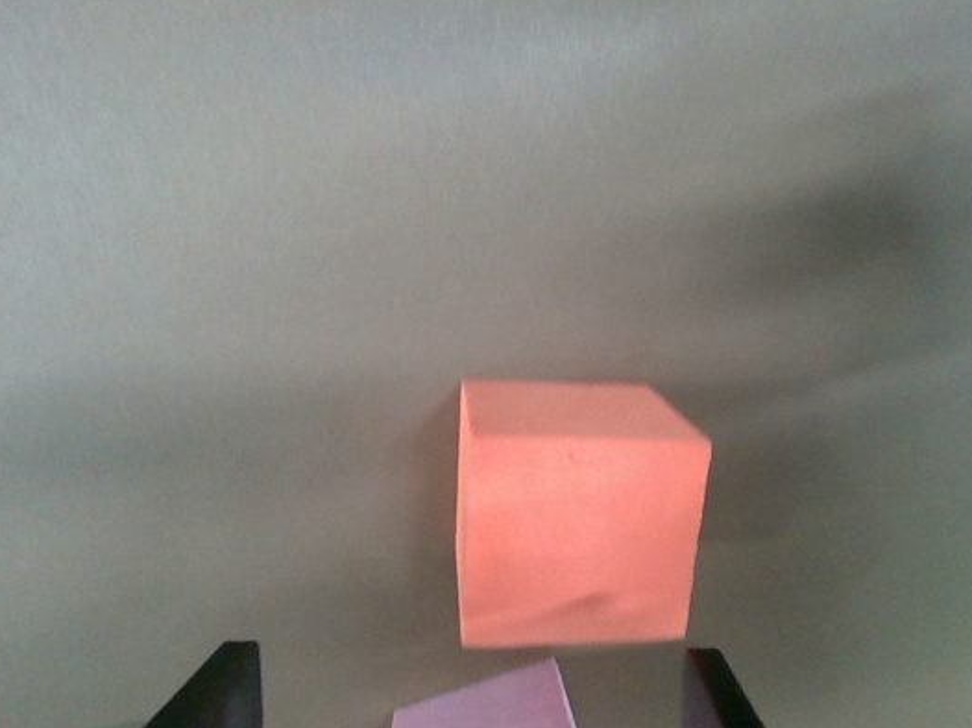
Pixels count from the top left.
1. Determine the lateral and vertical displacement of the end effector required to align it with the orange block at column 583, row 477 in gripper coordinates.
right by 2.7 cm; up by 4.4 cm
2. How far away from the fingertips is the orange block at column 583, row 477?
5.5 cm
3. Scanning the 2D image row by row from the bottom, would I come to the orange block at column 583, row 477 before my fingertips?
no
